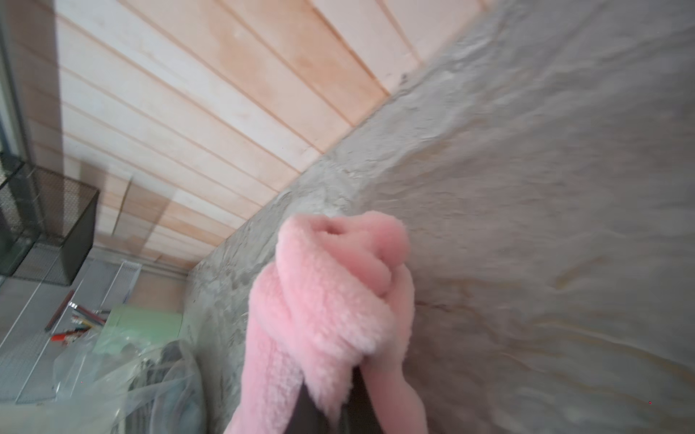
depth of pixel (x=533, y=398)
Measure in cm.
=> ~11.0 cm
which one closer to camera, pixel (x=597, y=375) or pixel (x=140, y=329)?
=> Pixel (x=597, y=375)
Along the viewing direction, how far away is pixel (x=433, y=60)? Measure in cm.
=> ~26.2 cm
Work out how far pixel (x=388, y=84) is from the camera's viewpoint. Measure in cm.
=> ~30.0 cm
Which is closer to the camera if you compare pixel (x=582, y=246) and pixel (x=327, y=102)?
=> Pixel (x=582, y=246)
